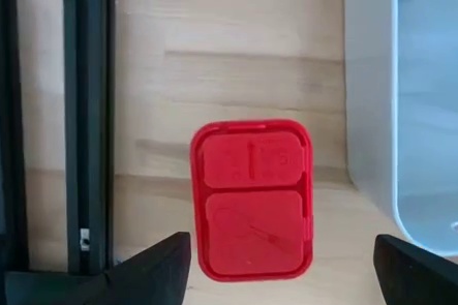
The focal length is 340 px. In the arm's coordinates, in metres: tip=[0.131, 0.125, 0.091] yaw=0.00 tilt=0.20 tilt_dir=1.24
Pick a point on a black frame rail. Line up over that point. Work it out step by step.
Black frame rail: at (96, 58)
Spot straight below the gripper: (270, 226)
Error right in the picture: about -0.087 m
Error up in the picture: about 0.078 m
Picture right, in the arm's axes = (cos(yaw), sin(yaw)) = (cos(0.00), sin(0.00)) = (1.000, 0.000)
Picture up, in the arm's axes = (-sin(yaw), cos(yaw)) = (0.000, 1.000)
Move = error right * picture right + error up * picture up = -0.087 * (1.000, 0.000) + 0.078 * (0.000, 1.000) = (-0.087, 0.078) m
New position = tip + move = (0.131, 0.125) + (-0.087, 0.078) = (0.044, 0.203) m
Length of the move = sqrt((-0.087)^2 + 0.078^2) = 0.117 m
Lined up before the move (within 0.02 m)? 0.117 >= 0.02, so no
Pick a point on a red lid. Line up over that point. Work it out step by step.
Red lid: at (250, 155)
Spot straight below the gripper: (270, 226)
Error right in the picture: about -0.008 m
Error up in the picture: about 0.028 m
Picture right, in the arm's axes = (cos(yaw), sin(yaw)) = (cos(0.00), sin(0.00)) = (1.000, 0.000)
Picture up, in the arm's axes = (-sin(yaw), cos(yaw)) = (0.000, 1.000)
Move = error right * picture right + error up * picture up = -0.008 * (1.000, 0.000) + 0.028 * (0.000, 1.000) = (-0.008, 0.028) m
New position = tip + move = (0.131, 0.125) + (-0.008, 0.028) = (0.123, 0.153) m
Length of the move = sqrt((-0.008)^2 + 0.028^2) = 0.029 m
Lined up before the move (within 0.02 m)? 0.029 >= 0.02, so no
